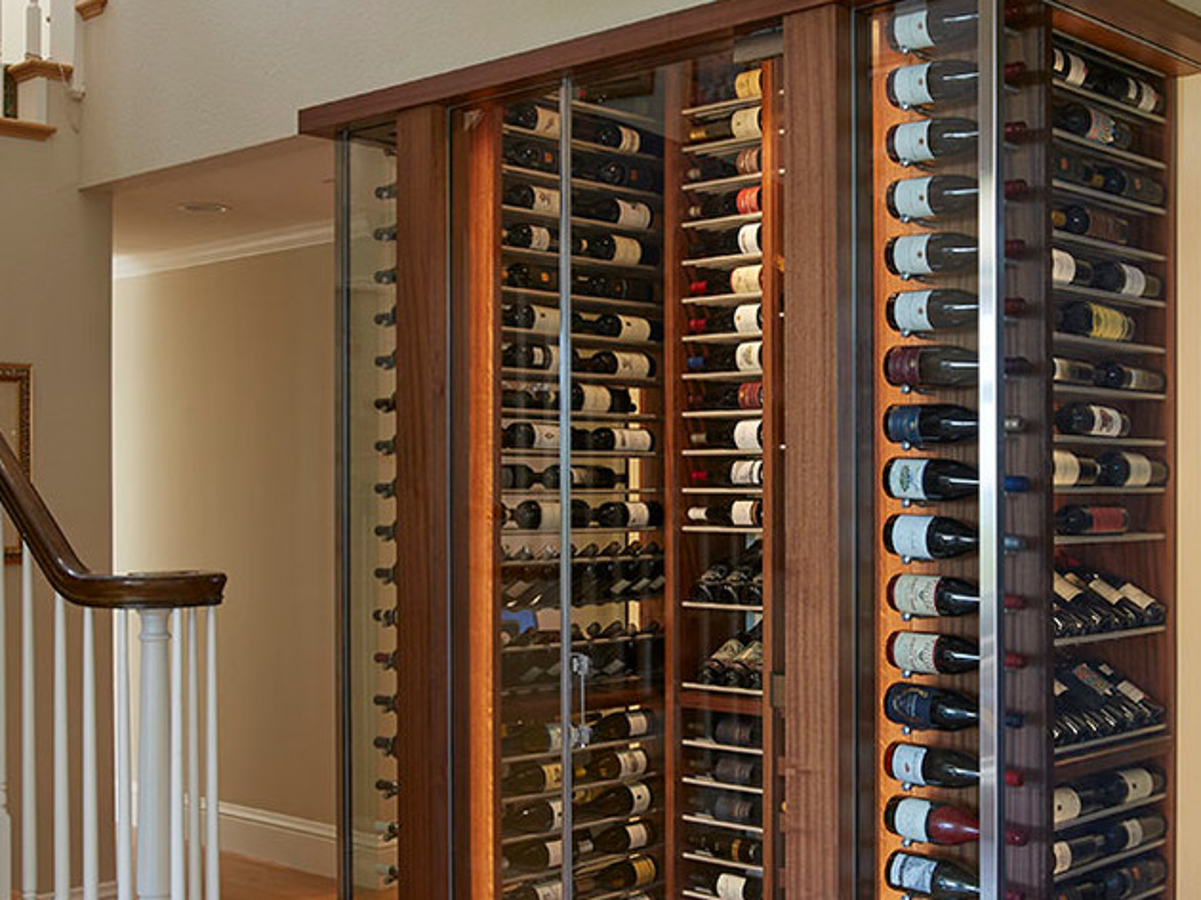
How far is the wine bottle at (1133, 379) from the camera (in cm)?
378.7
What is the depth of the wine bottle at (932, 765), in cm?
336.1
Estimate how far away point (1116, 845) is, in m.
3.738
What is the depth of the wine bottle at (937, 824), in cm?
336.3
